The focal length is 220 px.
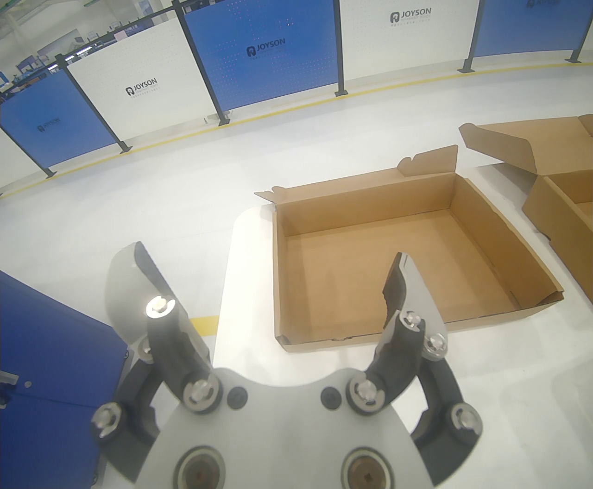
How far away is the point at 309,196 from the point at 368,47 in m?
2.811

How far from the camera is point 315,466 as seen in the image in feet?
0.155

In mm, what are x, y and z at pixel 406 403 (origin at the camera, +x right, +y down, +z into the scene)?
(132, 176, 236)

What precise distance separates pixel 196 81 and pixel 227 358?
10.033ft

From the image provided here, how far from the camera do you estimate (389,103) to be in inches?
86.64

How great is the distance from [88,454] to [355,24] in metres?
3.572

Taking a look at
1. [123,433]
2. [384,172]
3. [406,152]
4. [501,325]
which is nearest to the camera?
[123,433]

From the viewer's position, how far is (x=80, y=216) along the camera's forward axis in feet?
6.811

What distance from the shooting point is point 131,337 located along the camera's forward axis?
79 millimetres

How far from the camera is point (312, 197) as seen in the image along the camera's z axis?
0.384m

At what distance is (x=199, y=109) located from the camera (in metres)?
2.668

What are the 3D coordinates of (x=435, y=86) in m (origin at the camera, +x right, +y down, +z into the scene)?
(1.592, -1.698, 2.255)

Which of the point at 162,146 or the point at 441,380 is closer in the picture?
the point at 441,380

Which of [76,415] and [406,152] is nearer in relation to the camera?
[76,415]

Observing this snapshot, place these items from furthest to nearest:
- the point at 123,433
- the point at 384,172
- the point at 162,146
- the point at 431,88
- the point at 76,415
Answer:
the point at 162,146
the point at 431,88
the point at 76,415
the point at 384,172
the point at 123,433

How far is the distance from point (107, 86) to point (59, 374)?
3035 millimetres

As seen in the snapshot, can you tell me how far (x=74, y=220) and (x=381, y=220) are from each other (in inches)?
109.69

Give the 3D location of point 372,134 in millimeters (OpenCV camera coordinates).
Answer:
(742, -966, 1904)

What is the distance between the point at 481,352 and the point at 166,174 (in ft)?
8.506

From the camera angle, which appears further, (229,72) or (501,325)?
(229,72)

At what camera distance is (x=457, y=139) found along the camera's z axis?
1.618m

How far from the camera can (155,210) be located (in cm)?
185.1

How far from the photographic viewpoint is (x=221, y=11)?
1.929 metres
